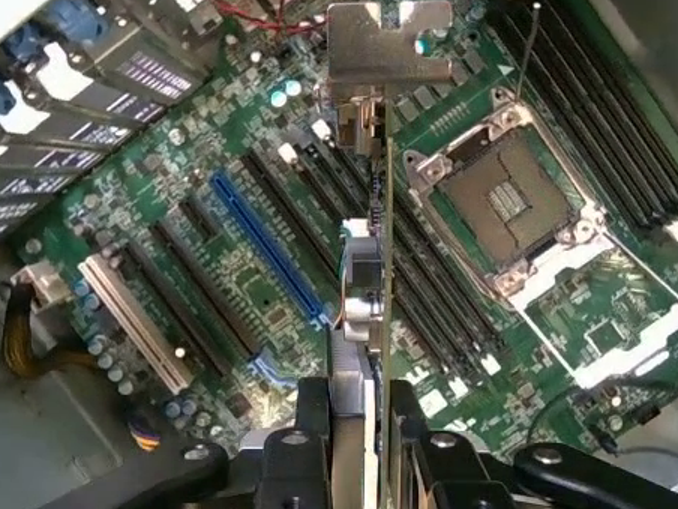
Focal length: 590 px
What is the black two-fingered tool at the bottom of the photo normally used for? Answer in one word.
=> Gripping
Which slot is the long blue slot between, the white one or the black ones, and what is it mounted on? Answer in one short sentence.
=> The blue slot is between black slots and is mounted on the green circuit board.
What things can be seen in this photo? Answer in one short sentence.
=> A black gripper holding an expansion card, a green circuit board with slots and a processor socket, and some cables are in view.
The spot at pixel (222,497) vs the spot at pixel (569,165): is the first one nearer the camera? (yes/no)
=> Yes
